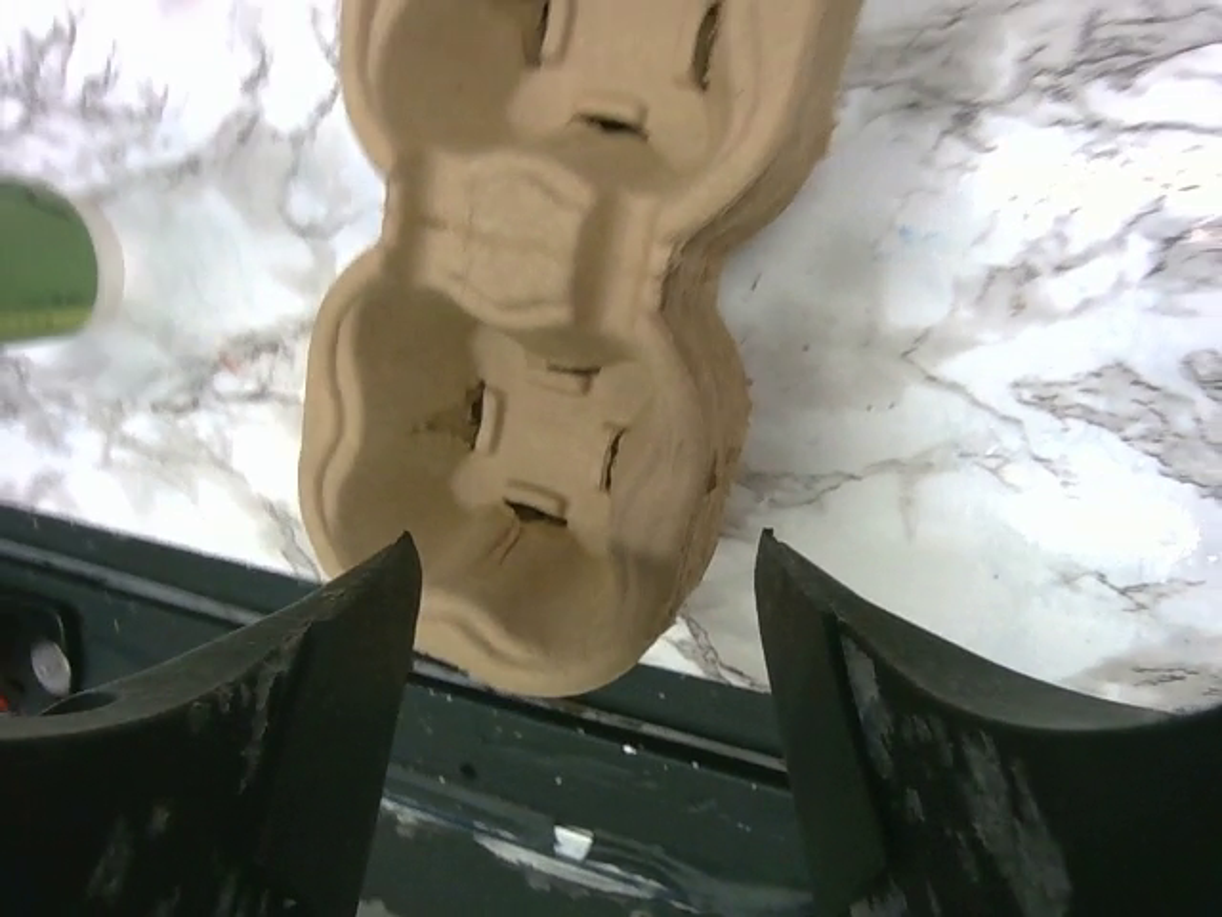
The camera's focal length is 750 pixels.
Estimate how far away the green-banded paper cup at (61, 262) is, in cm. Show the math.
Real span ≈ 5.8 cm
Edge pixels: (61, 195), (61, 335)
Span in pixels = 335 − 195 = 140 px
Depth = focal length × real span / span in pixels = 750 × 5.8 / 140 = 31.1 cm
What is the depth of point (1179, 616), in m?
0.212
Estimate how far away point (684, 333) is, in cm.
16.1
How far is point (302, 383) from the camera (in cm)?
30.8
